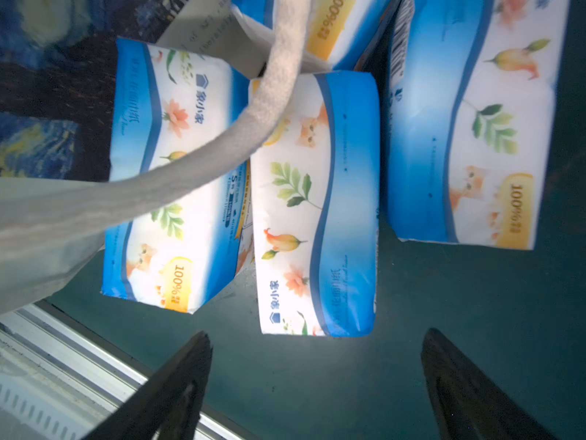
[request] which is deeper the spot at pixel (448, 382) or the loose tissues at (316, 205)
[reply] the loose tissues at (316, 205)
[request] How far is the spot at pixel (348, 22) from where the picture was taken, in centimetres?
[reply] 11.8 cm
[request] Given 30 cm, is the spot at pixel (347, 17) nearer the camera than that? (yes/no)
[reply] yes
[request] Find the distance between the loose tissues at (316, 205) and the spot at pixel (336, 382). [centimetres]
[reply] 19.0 cm
